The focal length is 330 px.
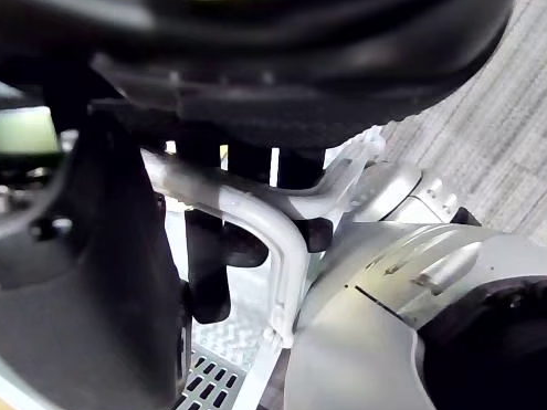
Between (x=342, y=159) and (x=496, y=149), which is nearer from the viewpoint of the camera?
(x=342, y=159)

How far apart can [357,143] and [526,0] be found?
2.092 feet

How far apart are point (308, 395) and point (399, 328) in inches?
1.61

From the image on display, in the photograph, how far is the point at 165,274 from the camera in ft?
0.219

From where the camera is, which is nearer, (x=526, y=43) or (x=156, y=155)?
(x=156, y=155)

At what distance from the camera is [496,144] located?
23.01 inches

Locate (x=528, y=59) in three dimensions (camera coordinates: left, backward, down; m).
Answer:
(-0.417, -0.552, -0.239)

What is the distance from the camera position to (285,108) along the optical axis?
5.5 cm

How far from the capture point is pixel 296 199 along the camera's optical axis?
10.2cm

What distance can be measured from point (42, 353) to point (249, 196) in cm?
5.6

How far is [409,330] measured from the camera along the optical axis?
116 millimetres

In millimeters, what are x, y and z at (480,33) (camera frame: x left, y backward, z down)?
(-32, -52, -26)

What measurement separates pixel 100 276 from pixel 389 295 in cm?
11.9

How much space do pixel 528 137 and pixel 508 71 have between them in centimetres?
11.6

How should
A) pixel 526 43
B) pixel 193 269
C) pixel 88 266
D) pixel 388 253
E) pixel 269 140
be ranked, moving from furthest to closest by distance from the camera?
pixel 526 43
pixel 388 253
pixel 193 269
pixel 269 140
pixel 88 266

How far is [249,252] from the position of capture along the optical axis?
0.112 meters

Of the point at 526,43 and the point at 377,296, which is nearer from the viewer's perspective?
the point at 377,296

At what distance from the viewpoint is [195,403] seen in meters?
0.289

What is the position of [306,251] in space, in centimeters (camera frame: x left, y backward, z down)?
(-1.1, -10.8, 1.5)

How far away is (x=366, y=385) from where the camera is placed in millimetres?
107

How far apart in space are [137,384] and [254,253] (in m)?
0.054

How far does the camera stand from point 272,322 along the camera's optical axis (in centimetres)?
14.5

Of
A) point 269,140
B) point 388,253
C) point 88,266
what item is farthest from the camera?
point 388,253
